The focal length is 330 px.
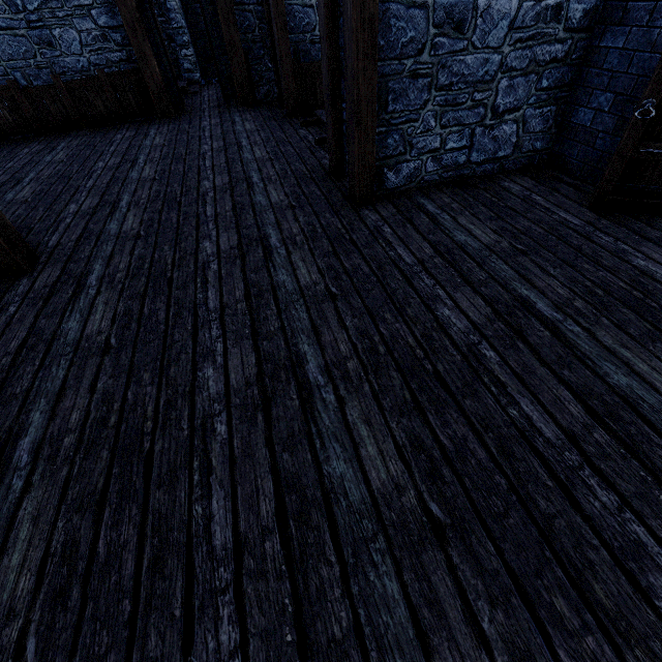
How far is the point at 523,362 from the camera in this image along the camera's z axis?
2.40 metres

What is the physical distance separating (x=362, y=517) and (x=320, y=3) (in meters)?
5.15

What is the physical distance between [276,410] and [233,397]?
1.14 feet

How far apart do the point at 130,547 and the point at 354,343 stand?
6.12ft

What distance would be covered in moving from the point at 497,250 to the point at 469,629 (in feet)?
10.2

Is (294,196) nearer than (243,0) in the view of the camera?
Yes

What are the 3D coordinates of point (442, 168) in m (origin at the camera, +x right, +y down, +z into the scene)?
(1.51, -2.22, 4.50)

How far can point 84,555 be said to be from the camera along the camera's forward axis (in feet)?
5.73

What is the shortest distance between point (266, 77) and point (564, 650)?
11331 millimetres

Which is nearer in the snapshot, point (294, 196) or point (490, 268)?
point (490, 268)

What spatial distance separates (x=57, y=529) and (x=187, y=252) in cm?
283

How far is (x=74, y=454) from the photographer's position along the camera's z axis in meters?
2.18

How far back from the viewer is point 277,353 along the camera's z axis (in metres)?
2.64

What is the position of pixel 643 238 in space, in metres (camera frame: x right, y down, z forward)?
(3.18, -0.94, 3.37)

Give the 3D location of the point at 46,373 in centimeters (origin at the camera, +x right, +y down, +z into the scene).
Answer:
(-230, 35, 267)

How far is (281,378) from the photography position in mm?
2469

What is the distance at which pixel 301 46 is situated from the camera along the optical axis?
7.07 meters

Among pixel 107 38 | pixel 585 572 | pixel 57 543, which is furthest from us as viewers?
pixel 107 38

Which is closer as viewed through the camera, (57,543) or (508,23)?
(57,543)

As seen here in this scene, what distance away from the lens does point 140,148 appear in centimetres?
693

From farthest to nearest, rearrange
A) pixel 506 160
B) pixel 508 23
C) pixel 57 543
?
1. pixel 506 160
2. pixel 508 23
3. pixel 57 543

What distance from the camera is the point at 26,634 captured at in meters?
1.54

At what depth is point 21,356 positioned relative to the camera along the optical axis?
2836 mm
